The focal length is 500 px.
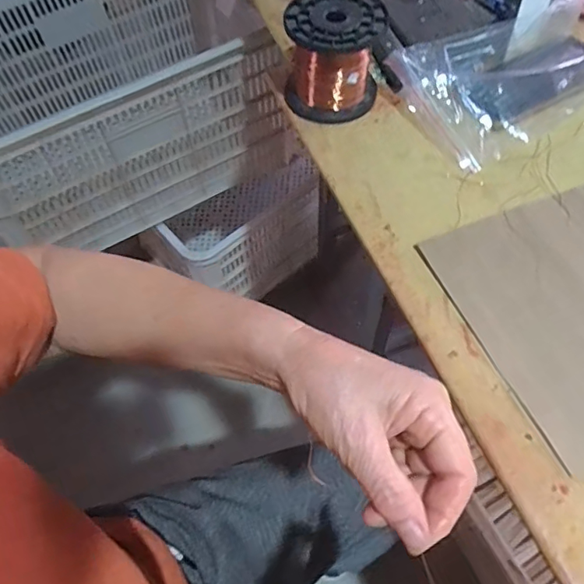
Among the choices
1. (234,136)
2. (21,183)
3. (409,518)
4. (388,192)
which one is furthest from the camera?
(234,136)

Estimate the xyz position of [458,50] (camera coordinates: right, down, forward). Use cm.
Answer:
(17.2, -25.1, 52.8)

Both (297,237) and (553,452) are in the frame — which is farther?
(297,237)

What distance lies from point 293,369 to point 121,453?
946 millimetres

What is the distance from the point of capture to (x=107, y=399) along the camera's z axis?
1.124 m

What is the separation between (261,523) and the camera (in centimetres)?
50.2

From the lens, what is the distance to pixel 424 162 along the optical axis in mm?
498

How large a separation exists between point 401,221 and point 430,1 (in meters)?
0.305

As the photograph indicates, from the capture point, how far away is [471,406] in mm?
368

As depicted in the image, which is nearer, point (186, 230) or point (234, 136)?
point (234, 136)

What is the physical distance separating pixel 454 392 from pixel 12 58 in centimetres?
99.7

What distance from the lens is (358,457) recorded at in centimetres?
25.7

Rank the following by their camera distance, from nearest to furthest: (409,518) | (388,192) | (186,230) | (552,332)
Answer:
1. (409,518)
2. (552,332)
3. (388,192)
4. (186,230)

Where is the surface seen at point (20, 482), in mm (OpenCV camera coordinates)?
(-158, 110, 284)

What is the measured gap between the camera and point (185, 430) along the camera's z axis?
111.4 centimetres

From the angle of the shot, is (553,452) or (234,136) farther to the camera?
(234,136)

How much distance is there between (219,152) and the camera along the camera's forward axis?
0.932m

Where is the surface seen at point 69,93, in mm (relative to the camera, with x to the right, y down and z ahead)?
(-478, -427, 1053)

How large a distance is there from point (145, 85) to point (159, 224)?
1.036ft

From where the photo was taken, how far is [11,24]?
2.932ft

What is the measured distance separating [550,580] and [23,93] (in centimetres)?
128.3

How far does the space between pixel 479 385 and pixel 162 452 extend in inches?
34.71

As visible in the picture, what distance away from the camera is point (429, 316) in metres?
0.403
